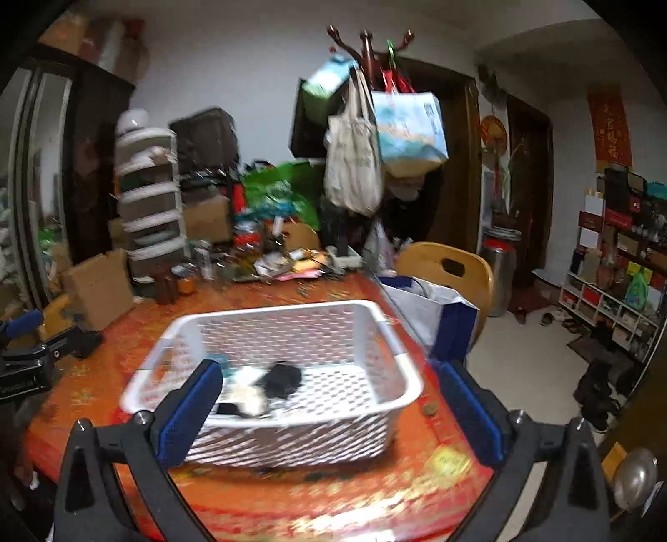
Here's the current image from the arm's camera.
Quick one: depth of the spot at 416,259? (Unit: centimetres) Answer in JSON. -> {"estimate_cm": 86.4}
Tell me how far into the scene the spot at 215,382 sits, measured from the camera. (Unit: centimetres) Answer in JSON. -> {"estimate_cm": 10.4}
Give me the range from the camera to the spot at 385,119. (Unit: centimetres) Answer in JSON. -> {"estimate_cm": 80.2}
